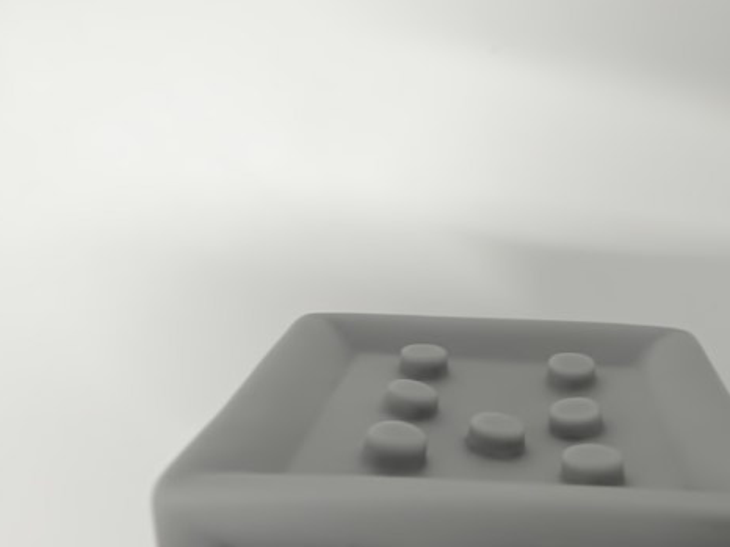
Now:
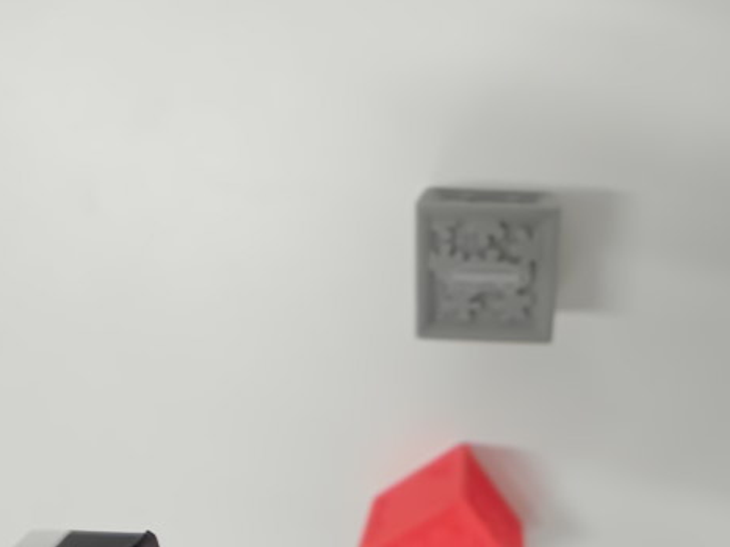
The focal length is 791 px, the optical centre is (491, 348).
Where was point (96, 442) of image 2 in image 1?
out of view
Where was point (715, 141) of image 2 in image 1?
out of view
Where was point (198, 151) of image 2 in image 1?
out of view
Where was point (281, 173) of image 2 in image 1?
[37, 227]
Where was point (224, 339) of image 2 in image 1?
out of view
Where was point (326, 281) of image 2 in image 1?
[152, 448]
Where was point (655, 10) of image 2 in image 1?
out of view
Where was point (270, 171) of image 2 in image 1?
[13, 224]
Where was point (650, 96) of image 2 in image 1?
out of view
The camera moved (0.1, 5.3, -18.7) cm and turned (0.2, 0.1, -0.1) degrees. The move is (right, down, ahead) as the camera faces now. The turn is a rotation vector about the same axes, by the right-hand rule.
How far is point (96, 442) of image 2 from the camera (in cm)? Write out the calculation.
Same point in image 1: out of view, so can't triangulate
Depth by eye ≈ 38.4 cm
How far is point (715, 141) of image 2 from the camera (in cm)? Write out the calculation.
Same point in image 1: out of view, so can't triangulate
Depth by eye ≈ 34.0 cm
